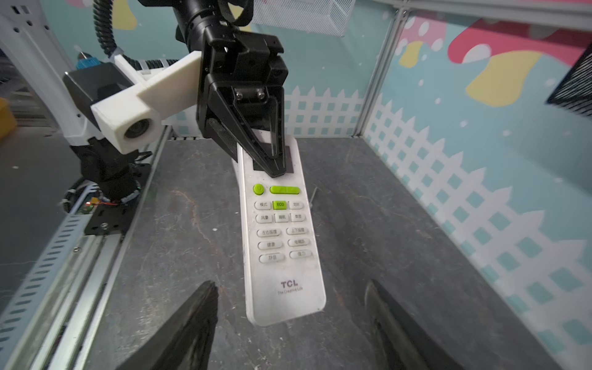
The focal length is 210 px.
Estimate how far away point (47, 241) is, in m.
0.374
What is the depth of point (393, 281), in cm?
41.0
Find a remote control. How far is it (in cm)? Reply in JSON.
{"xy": [284, 287], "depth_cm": 13.9}
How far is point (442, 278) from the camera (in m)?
0.428
